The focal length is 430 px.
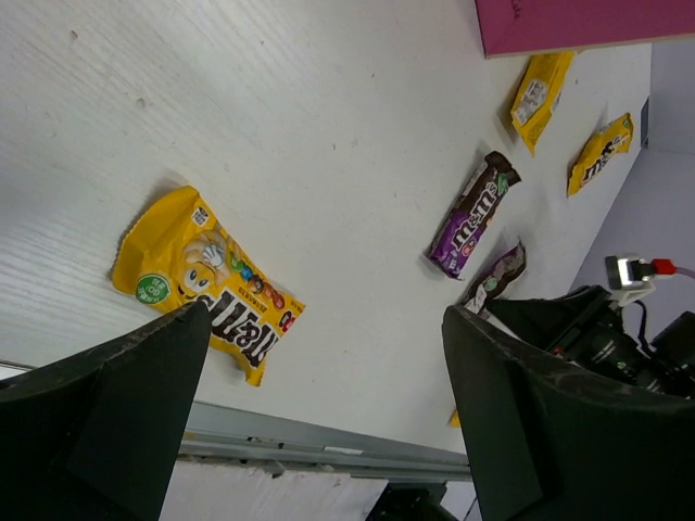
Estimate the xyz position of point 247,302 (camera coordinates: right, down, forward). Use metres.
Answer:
(-0.053, 0.022, 0.244)

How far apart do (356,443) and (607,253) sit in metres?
0.674

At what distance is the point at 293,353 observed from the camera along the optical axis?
323 mm

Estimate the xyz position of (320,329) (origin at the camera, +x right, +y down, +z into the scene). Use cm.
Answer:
(-1.4, 5.1, 33.6)

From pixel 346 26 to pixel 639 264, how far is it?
1.344 ft

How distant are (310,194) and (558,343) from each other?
0.341 meters

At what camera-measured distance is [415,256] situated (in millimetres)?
395

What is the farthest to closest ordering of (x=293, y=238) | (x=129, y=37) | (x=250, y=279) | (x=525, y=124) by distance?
(x=525, y=124)
(x=293, y=238)
(x=250, y=279)
(x=129, y=37)

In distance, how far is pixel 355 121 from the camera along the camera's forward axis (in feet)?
0.946

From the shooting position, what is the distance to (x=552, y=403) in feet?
0.235

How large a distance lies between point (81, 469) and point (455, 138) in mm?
365

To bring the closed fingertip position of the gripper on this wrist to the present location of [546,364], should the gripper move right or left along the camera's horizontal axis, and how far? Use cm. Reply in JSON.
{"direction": "right", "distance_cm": 4.9}

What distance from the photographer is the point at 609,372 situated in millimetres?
456

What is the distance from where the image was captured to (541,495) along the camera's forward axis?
7.6 centimetres

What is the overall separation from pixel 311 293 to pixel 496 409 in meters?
0.226

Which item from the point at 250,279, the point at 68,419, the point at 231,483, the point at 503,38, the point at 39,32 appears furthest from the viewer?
the point at 503,38

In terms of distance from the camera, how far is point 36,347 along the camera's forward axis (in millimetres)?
198

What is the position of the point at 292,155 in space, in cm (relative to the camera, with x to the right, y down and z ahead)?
(-2.9, -6.7, 26.3)

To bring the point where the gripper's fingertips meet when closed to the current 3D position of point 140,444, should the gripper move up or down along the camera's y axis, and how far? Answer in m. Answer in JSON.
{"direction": "down", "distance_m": 0.026}

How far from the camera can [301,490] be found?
385 mm

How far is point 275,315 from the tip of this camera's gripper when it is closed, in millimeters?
122

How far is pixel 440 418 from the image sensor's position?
565 millimetres

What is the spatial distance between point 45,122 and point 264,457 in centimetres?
28.8

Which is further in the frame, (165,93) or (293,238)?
(293,238)

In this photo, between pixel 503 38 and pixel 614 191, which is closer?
pixel 503 38

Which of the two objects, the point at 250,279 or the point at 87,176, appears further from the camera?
the point at 250,279

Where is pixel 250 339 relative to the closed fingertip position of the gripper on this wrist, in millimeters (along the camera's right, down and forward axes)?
(-48, 28, 106)
